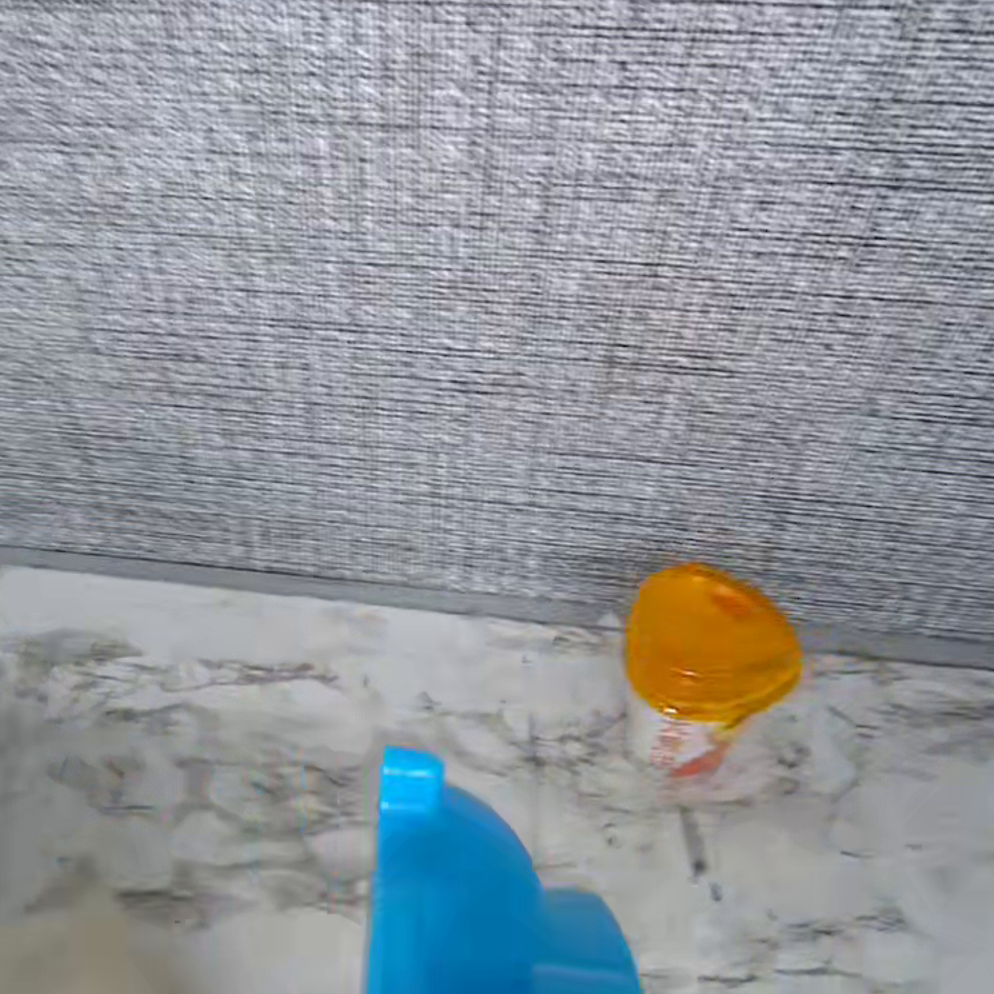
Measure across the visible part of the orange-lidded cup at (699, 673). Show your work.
Actual size ≈ 8.6 cm
Endpoints: (631, 608), (747, 720)
Size in pixels = √((747 - 631)² + (720 - 608)²) = 161 px
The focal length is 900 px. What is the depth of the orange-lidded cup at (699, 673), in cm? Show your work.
Distance = focal length · actual size / size in pixels = 900 · 8.6 / 161 = 48.1 cm
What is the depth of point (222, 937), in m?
0.525
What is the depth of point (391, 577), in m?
0.655
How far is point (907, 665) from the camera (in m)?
0.632
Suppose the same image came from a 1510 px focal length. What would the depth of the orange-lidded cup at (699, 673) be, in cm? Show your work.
Distance = focal length · actual size / size in pixels = 1510 · 8.6 / 161 = 80.7 cm
